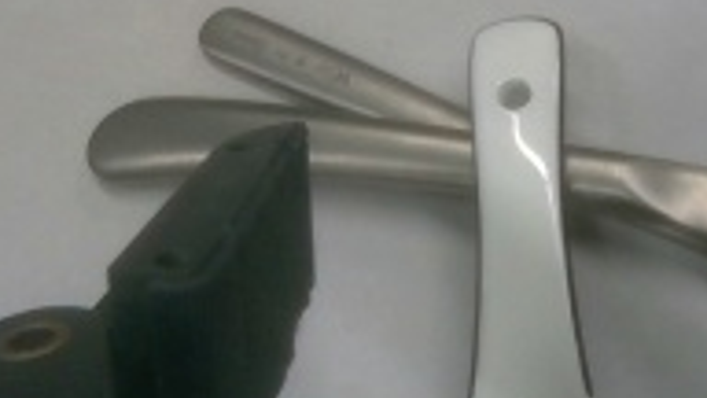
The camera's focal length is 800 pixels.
(1) Let me know the depth of the spot at 694,193.
Solution: ~12.8cm.
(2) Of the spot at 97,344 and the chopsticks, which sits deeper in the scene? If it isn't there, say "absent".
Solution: absent
